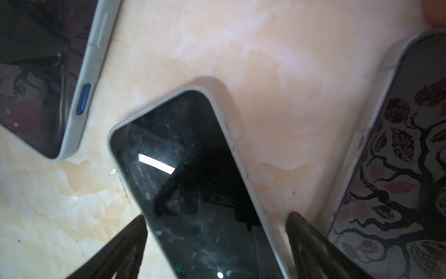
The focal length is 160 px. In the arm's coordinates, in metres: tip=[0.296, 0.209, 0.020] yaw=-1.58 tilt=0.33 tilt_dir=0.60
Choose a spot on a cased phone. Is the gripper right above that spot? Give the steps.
Cased phone: pixel (193, 180)
Where the gripper would land: (215, 217)
Offset right in the image ≈ -0.014 m
Offset up in the image ≈ 0.022 m
Image right, in the arm's axes = (cos(yaw), sin(yaw)) = (cos(-1.58), sin(-1.58)) = (-0.009, -1.000)
Image up, in the arm's axes = (-sin(yaw), cos(yaw)) = (1.000, -0.009)
Move = offset right * image right + offset up * image up = -0.014 * (-0.009, -1.000) + 0.022 * (1.000, -0.009) = (0.022, 0.014) m
Goal = tip + move = (0.296, 0.209) + (0.022, 0.014) = (0.318, 0.223) m
Length of the move = sqrt(0.022^2 + 0.014^2) = 0.026 m
Lined up (within 0.02 m)? 0.026 >= 0.02, so no
